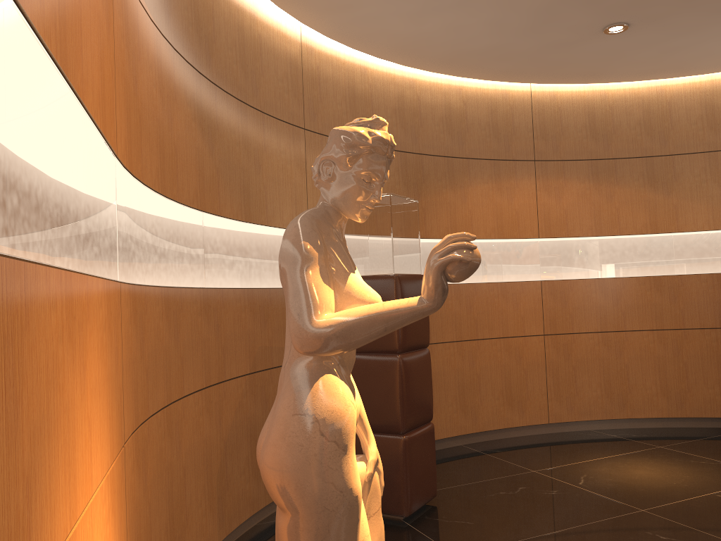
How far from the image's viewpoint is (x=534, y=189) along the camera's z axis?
19.5 ft

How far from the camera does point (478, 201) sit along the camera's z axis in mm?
5770

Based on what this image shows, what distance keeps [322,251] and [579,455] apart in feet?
14.4

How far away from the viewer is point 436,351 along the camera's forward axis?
545 centimetres

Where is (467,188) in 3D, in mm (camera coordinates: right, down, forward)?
(978, -752, 5724)

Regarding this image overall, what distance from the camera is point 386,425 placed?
381cm

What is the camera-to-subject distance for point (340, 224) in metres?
1.63

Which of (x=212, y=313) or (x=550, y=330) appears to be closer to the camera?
(x=212, y=313)

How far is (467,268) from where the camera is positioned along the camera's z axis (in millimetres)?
1327

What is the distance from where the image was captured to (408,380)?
382cm

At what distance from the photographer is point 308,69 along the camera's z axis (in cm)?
460

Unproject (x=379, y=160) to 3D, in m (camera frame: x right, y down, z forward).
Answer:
(0.05, -0.28, 1.58)

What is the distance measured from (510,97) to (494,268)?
1646 mm

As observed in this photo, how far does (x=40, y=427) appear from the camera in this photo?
1.03m

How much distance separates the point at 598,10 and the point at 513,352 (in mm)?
2968

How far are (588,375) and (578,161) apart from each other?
2.06 metres

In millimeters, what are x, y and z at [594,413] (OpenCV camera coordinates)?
(2226, 1362, 5936)

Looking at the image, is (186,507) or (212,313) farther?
(212,313)

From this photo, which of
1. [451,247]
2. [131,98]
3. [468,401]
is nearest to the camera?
[451,247]

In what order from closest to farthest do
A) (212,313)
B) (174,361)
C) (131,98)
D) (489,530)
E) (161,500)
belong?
(131,98) → (161,500) → (174,361) → (212,313) → (489,530)

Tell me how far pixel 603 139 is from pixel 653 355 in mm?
2129

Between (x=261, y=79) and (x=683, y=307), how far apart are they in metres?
4.43
